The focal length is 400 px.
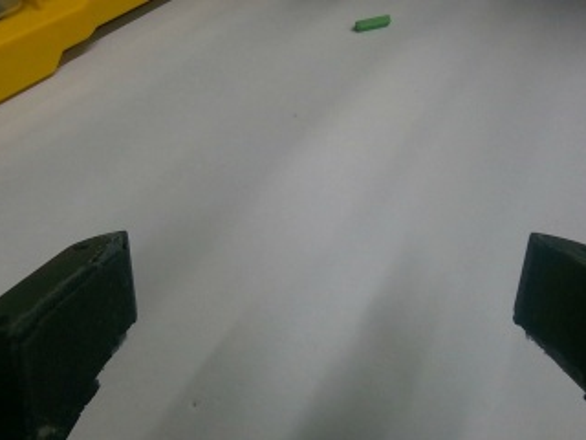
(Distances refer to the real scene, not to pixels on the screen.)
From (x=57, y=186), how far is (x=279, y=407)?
123mm

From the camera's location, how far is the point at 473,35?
26.2cm

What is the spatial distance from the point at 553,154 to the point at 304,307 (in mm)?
158

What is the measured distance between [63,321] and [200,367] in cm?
7.0

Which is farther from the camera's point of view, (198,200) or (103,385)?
(198,200)

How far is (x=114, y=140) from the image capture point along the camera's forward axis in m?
0.178

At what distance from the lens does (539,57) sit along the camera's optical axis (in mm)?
256

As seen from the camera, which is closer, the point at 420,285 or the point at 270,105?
the point at 420,285

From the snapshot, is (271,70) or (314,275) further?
(271,70)

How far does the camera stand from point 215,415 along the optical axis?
4.75 inches

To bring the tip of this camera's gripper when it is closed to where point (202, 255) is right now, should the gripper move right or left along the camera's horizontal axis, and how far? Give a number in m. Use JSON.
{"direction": "left", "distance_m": 0.043}

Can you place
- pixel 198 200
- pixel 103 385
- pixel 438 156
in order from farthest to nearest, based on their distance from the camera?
pixel 438 156
pixel 198 200
pixel 103 385

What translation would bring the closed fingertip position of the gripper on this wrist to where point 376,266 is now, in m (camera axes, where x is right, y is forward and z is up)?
(0.024, 0.043, -0.011)

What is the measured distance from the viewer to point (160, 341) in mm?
131

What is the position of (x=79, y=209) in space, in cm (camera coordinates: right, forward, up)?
(-8.4, 15.6, 0.4)

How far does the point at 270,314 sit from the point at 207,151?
3.21 inches

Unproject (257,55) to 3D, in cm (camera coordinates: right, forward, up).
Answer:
(-2.0, 22.4, 9.3)

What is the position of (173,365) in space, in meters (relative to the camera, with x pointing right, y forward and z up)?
(-0.039, 0.127, -0.047)

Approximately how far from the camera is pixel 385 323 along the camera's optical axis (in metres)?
0.143

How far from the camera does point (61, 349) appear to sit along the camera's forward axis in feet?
0.215

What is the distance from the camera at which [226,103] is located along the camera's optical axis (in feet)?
0.652

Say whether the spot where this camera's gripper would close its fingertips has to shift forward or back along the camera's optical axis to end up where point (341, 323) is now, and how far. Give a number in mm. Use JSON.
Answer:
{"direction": "forward", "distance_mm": 28}

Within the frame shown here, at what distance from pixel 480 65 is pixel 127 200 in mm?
219

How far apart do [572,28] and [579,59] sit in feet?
0.131

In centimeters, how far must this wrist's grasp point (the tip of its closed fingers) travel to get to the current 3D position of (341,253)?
4.6

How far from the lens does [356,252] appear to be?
6.26 inches

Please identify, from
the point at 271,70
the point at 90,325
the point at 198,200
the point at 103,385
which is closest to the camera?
the point at 90,325
